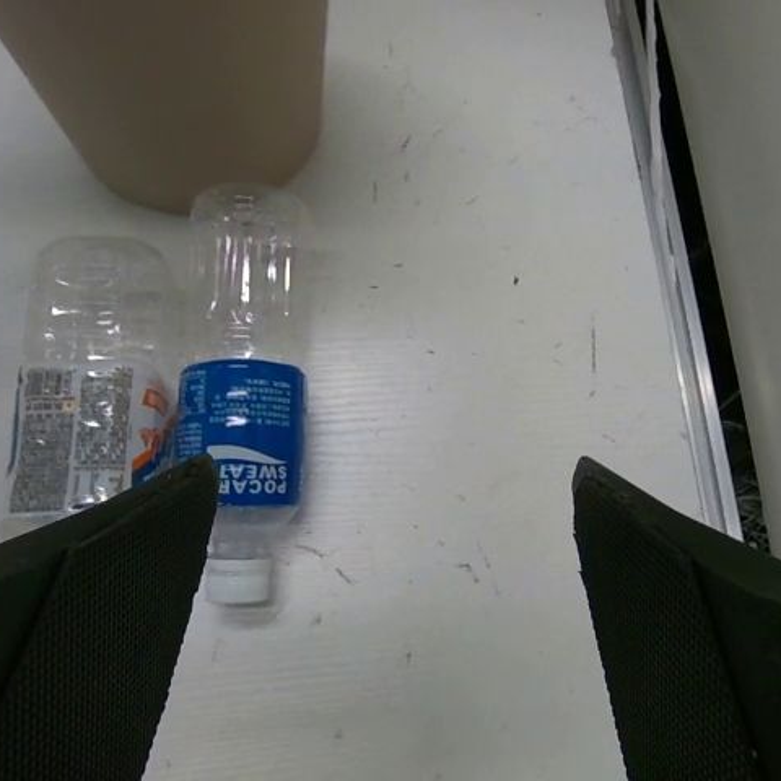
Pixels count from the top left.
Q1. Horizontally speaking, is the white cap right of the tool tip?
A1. No

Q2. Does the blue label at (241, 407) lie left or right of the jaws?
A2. From what I can see, left.

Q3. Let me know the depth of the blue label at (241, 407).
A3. That's 29.9 cm.

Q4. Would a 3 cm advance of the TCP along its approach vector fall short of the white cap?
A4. Yes

